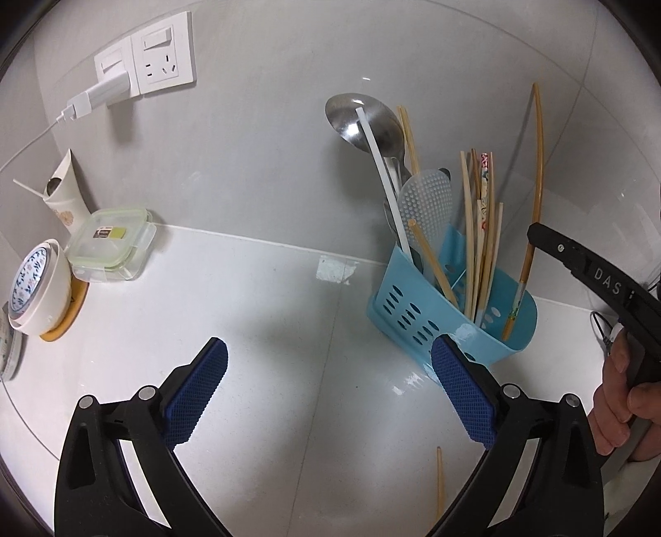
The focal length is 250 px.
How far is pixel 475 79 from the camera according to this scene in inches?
5.72

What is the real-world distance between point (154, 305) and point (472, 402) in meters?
0.377

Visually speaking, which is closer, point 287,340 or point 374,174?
point 374,174

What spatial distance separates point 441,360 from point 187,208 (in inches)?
15.38

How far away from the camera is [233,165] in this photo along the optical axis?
0.893ft

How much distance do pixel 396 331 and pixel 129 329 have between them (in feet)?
1.192

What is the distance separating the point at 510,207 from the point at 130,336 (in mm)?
523

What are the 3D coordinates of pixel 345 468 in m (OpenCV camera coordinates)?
(0.019, 0.210, 0.212)

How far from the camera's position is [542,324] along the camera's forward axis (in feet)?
1.074

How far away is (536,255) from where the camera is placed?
0.286m

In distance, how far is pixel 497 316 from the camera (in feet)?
0.786

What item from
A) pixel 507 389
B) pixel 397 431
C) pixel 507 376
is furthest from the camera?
pixel 507 376

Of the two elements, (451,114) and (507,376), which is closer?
(451,114)

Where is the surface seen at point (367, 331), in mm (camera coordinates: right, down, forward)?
(49, 75, 309)

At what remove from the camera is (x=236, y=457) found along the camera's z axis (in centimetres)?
20.8

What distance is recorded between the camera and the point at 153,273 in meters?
0.330

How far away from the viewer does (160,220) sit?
380 millimetres

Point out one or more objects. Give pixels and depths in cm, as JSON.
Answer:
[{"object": "blue holder", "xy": [455, 313], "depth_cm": 19.3}]
